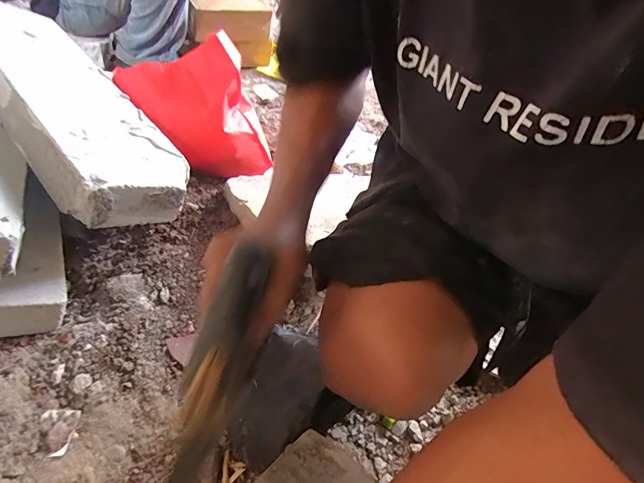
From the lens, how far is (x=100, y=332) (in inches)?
21.22

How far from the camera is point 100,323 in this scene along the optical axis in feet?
1.802

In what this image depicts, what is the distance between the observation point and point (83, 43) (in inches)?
41.16

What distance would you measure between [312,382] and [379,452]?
0.172m

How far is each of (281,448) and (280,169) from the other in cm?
29.9

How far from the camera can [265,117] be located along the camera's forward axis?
1107 millimetres

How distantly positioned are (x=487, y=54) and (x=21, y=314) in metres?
0.607

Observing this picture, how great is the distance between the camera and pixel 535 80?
0.197m

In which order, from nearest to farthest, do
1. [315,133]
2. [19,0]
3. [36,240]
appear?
[315,133] → [36,240] → [19,0]

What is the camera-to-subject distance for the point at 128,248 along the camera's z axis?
641 millimetres

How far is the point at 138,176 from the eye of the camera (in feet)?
1.646

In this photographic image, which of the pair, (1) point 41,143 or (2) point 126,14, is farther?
(2) point 126,14

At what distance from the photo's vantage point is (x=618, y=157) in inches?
7.83

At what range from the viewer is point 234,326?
22.8 centimetres

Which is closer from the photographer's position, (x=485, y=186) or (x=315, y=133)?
(x=485, y=186)

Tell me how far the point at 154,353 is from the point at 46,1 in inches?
40.76

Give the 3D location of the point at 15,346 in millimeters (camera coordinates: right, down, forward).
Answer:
(-429, 147, 493)

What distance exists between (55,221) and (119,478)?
1.261 feet

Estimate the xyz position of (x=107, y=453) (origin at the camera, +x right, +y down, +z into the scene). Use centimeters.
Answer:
(-27.3, 26.9, 45.6)

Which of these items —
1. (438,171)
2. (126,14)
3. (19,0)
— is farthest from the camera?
(19,0)

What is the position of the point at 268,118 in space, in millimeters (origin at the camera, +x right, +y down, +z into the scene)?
(-163, -367, 1110)

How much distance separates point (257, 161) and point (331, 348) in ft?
2.150

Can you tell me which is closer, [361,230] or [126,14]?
[361,230]
